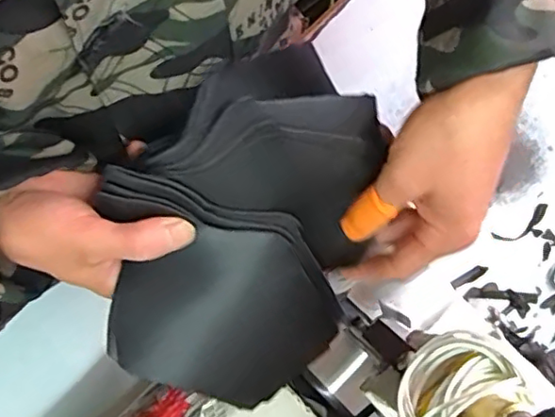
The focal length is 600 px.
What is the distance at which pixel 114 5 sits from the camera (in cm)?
29.1

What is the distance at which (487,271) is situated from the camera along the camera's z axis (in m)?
0.53

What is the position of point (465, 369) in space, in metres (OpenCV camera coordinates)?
(0.067, 0.057, 0.212)

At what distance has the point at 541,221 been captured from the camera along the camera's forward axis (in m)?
0.54

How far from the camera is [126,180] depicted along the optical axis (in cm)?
32.4

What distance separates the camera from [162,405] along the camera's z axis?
0.37 m

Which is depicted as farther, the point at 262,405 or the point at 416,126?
the point at 262,405

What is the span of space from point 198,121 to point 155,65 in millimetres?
45

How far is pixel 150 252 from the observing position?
1.056 feet

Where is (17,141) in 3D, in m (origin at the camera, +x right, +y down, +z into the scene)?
(-0.151, -0.039, 0.348)

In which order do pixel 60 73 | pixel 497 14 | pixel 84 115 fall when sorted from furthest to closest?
pixel 84 115, pixel 60 73, pixel 497 14

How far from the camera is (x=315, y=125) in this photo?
0.33m

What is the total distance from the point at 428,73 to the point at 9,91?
0.20 meters

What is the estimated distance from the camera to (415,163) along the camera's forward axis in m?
0.30

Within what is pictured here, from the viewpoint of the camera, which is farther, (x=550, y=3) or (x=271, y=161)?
(x=271, y=161)

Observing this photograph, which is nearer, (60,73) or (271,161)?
(60,73)

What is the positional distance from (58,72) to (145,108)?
0.08 m

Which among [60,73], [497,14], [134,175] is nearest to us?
[497,14]

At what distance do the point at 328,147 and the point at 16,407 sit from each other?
0.36m

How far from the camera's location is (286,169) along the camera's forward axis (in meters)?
0.34

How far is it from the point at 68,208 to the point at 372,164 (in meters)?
0.17

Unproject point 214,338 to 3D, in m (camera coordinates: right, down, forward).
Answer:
(-0.038, 0.078, 0.359)

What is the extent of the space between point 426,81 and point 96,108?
0.622 ft
